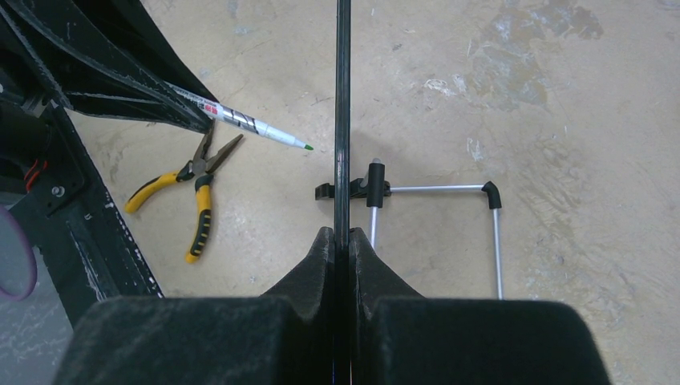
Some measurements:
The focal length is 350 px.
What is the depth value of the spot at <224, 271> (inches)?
14.6 inches

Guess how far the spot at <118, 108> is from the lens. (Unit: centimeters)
21.3 centimeters

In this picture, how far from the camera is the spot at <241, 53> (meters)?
0.413 meters

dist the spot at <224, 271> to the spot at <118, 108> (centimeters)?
20.8 centimeters

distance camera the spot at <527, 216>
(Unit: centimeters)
31.8 centimeters

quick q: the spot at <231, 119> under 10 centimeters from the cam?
No

